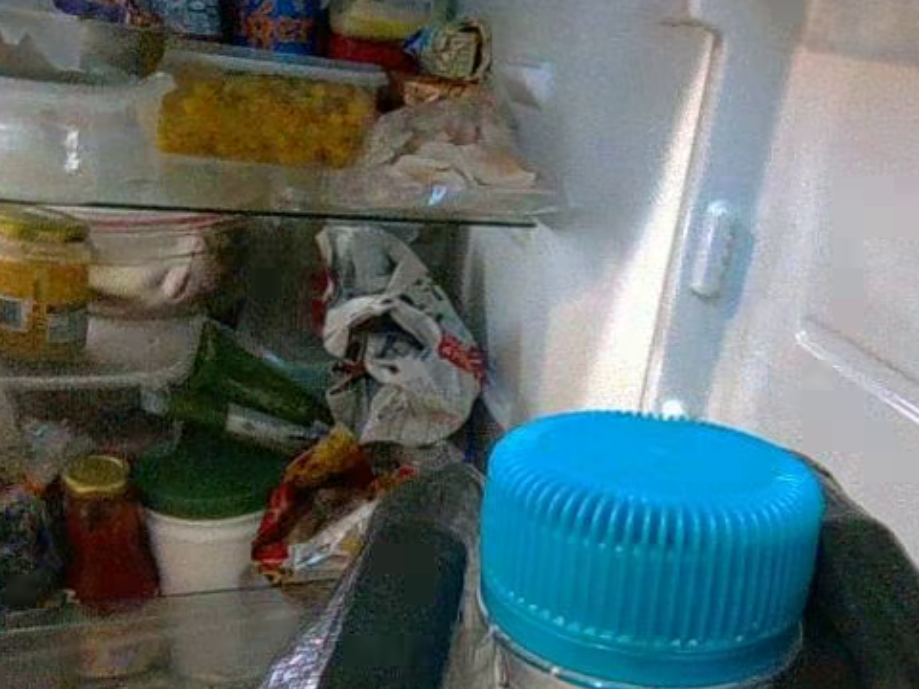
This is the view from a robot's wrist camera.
Q1. Would you be wrong to say the fridge @ (856, 226) is in neither the centre nor the right of the picture?
A1. yes

Q2. To put the blue cap @ (648, 546) at the image centre by sliding the object itself, should it move left or right?
A2. left

Q3. Which half of the photo could you skip when looking for the fridge @ (856, 226), right or left?
A3. left

